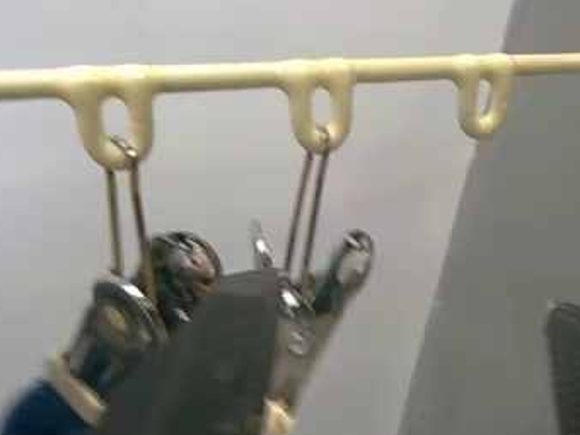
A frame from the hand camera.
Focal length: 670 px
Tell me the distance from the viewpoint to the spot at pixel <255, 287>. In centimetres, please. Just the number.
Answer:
9.3
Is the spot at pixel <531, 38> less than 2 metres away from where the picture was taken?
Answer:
yep
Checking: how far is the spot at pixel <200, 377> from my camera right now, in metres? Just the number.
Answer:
0.071
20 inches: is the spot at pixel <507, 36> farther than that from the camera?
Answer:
yep
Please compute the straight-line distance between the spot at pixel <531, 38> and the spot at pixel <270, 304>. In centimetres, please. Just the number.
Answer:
74.8
